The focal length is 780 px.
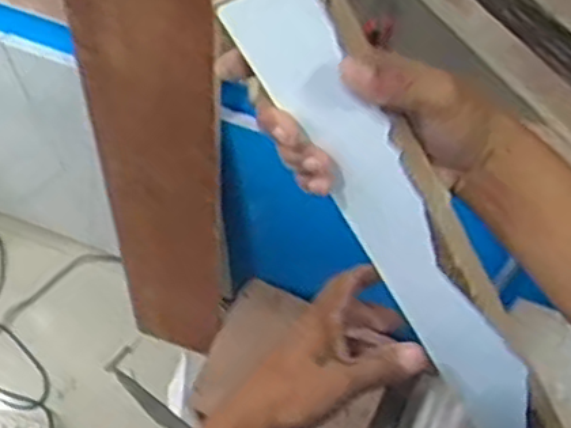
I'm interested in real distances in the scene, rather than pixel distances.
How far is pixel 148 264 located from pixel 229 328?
0.716ft

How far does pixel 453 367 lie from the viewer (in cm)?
55.9

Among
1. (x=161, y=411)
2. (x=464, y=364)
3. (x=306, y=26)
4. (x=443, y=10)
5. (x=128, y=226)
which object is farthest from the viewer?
(x=161, y=411)

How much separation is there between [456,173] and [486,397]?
0.189m

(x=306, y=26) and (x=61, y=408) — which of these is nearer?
(x=306, y=26)

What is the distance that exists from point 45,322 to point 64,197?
274 millimetres

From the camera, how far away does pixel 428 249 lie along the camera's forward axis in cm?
48.6

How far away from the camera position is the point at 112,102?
982 millimetres

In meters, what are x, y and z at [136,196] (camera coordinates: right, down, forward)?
(-0.217, -0.026, 1.133)

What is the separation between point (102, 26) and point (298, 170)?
50.3cm

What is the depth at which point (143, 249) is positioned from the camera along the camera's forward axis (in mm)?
1273

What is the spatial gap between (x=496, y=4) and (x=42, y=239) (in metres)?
1.136

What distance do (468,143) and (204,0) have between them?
444 millimetres

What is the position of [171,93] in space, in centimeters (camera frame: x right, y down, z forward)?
(-13.6, -14.4, 94.5)

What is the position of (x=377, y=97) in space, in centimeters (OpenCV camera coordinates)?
(4.6, -5.9, 40.5)

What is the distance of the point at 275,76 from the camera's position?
0.441 meters

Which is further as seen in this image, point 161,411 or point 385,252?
point 161,411

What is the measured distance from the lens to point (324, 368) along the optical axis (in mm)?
502

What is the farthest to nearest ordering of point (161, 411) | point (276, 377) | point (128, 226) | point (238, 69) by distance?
point (161, 411), point (128, 226), point (276, 377), point (238, 69)

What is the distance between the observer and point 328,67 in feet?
1.381

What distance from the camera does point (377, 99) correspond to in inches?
16.05

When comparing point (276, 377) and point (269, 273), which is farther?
point (269, 273)

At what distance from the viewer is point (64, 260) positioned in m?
1.686
